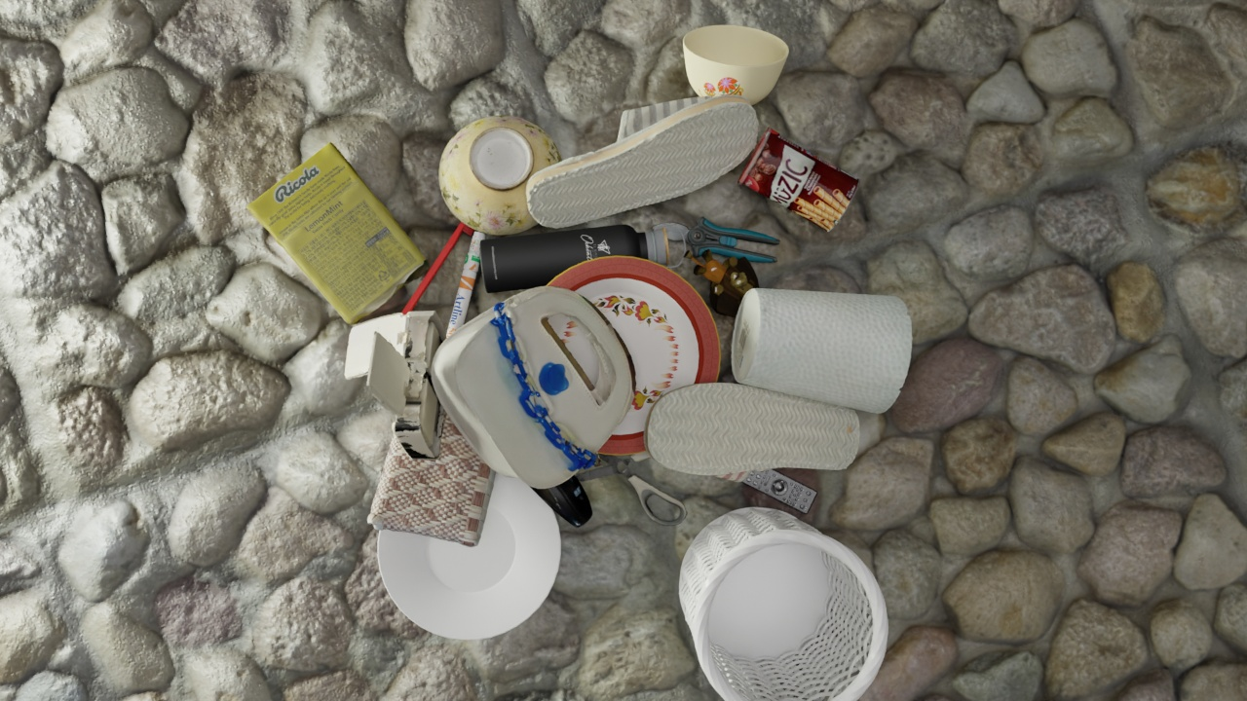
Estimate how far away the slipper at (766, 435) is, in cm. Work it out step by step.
Opposite edges: (645, 430), (860, 428)
Physical size parallel to the image plane ≈ 24.4 cm
Size in the image = √((860 − 645)² + (430 − 428)²) = 215 px
Focal length ≈ 890 px
Distance from the camera = focal length × physical size / size in the image = 890 × 24.4 / 215 = 101.0 cm
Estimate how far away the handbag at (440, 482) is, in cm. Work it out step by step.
Opposite edges: (445, 414), (413, 534)
Physical size parallel to the image plane ≈ 13.8 cm
Size in the image = √((445 − 413)² + (534 − 414)²) = 124 px
Distance from the camera = focal length × physical size / size in the image = 890 × 13.8 / 124 = 99.0 cm
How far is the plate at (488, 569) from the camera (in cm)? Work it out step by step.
Opposite edges: (390, 598), (557, 520)
Physical size parallel to the image plane ≈ 21.2 cm
Size in the image = √((557 − 390)² + (598 − 520)²) = 184 px
Distance from the camera = focal length × physical size / size in the image = 890 × 21.2 / 184 = 102.5 cm
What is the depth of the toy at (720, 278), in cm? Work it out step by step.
Opposite edges: (704, 252), (735, 316)
Physical size parallel to the image plane ≈ 8.1 cm
Size in the image = √((735 − 704)² + (316 − 252)²) = 71 px
Distance from the camera = focal length × physical size / size in the image = 890 × 8.1 / 71 = 101.5 cm
